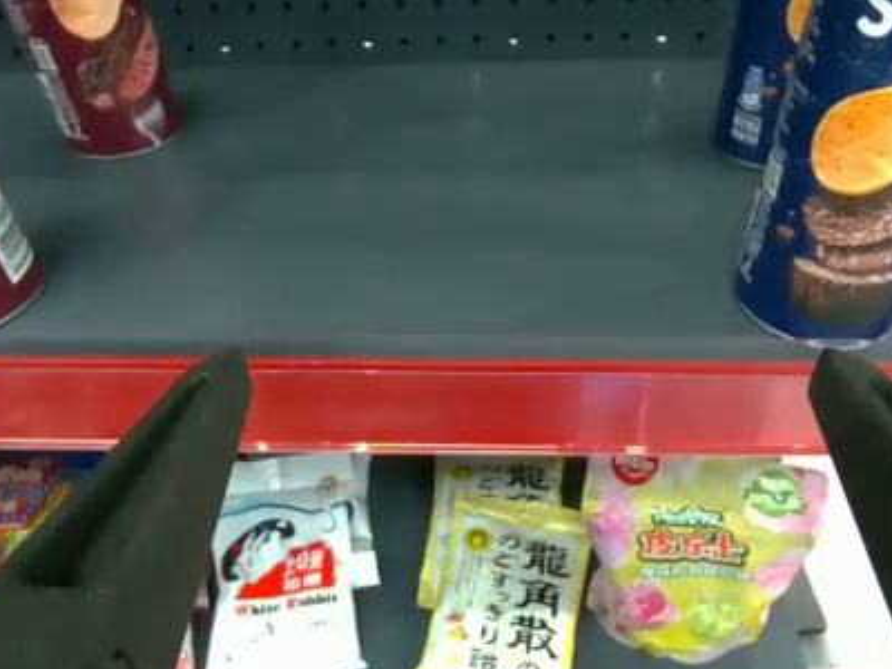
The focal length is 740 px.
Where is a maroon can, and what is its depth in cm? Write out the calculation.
Location: (88, 34)
Edge pixels: (44, 89), (156, 38)
Apparent size = sqrt((156 - 44)^2 + (89 - 38)^2) = 123 px
True size: about 6.6 cm
Distance = focal length * true size / apparent size = 740 * 6.6 / 123 = 39.7 cm
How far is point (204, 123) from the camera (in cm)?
45.3
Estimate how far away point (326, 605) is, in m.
0.66
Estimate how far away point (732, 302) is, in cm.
31.3
